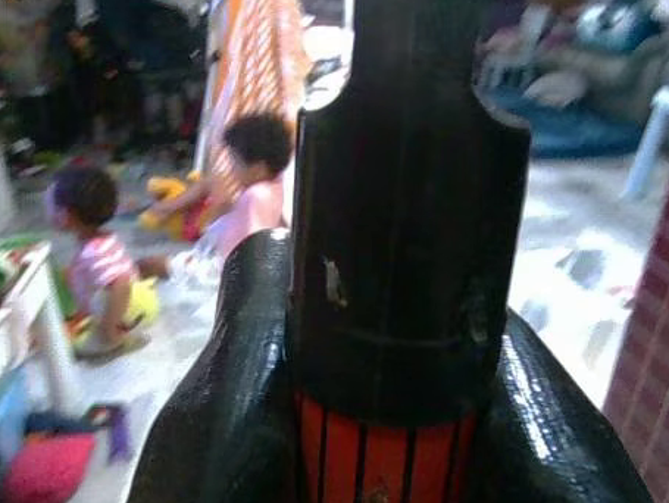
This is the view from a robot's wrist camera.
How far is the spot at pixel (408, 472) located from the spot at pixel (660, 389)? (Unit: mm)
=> 796 mm
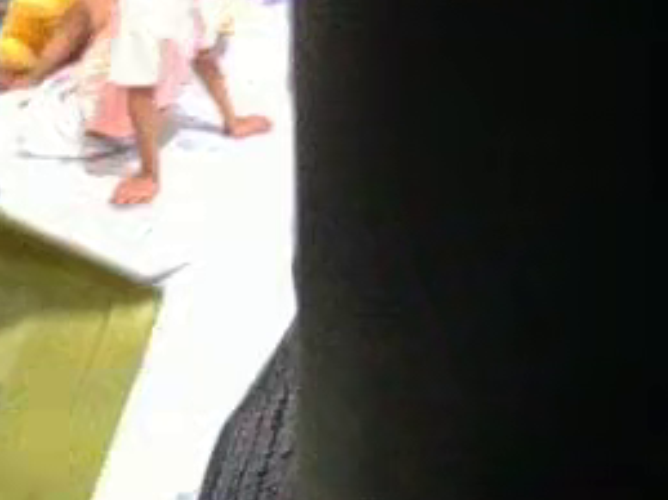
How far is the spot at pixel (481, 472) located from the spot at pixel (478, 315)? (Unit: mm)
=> 12 mm
